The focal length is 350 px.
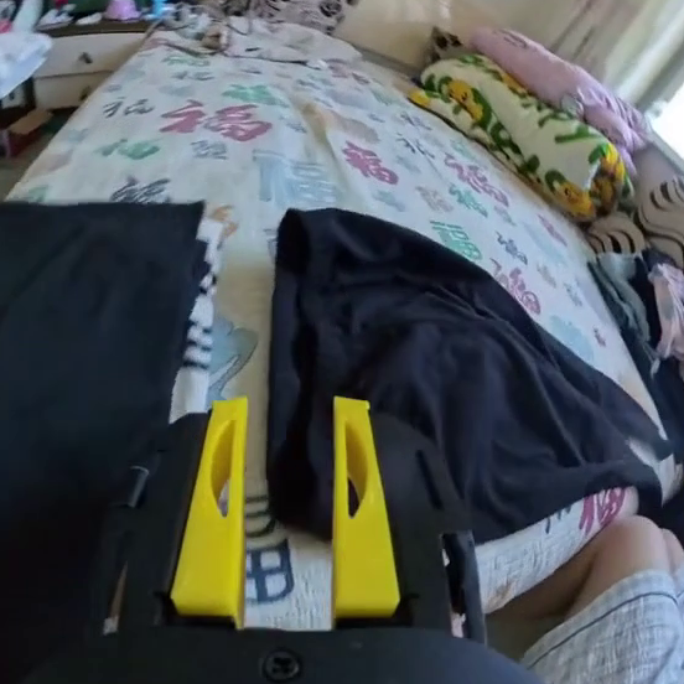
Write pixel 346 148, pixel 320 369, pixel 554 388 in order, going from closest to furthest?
pixel 320 369 → pixel 554 388 → pixel 346 148

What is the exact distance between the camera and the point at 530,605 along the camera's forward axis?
488mm

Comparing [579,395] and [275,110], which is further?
[275,110]

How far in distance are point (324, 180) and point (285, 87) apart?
0.61 meters

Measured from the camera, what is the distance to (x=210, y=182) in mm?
495

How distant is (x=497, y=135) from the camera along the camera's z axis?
54.40 inches

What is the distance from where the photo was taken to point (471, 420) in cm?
39.6

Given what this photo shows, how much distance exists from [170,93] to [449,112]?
120.2cm

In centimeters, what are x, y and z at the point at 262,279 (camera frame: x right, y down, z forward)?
(-9.7, -7.9, 42.0)

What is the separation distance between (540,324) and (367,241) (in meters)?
0.43

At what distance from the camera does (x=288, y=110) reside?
79.6cm

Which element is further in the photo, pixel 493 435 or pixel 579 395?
pixel 579 395

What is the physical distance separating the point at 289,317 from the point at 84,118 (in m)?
0.70

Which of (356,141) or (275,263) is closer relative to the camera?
(275,263)

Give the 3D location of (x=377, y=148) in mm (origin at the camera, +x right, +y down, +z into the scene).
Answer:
(101, -496, 829)

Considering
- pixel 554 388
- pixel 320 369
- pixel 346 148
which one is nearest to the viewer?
pixel 320 369

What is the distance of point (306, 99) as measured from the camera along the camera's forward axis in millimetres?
904

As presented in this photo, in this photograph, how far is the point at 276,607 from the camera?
0.744 ft

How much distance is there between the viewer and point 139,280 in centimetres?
23.1

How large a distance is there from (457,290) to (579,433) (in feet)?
1.03

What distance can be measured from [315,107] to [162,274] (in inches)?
34.31

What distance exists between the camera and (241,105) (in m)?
0.74

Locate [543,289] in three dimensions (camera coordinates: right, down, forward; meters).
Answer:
(0.478, -0.135, 0.762)
